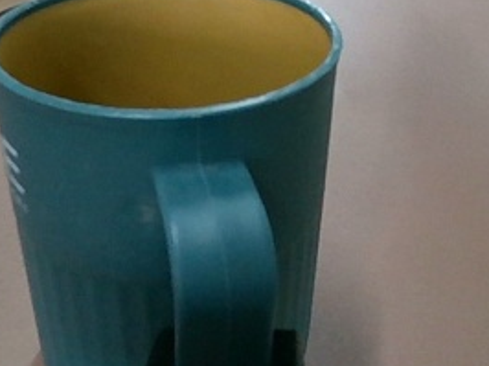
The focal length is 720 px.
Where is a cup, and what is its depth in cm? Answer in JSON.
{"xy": [125, 131], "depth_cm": 13.7}
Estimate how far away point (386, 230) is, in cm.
28.4
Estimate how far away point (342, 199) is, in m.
0.30
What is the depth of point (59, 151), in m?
0.14
